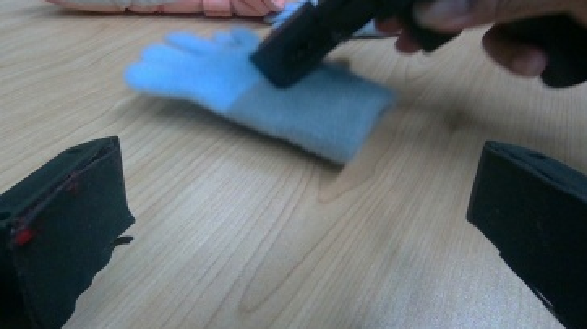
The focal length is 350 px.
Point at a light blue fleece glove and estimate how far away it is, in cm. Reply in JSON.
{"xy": [320, 114], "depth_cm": 17.3}
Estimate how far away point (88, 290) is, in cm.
12.4
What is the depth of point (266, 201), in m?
0.158
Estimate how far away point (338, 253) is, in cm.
14.0
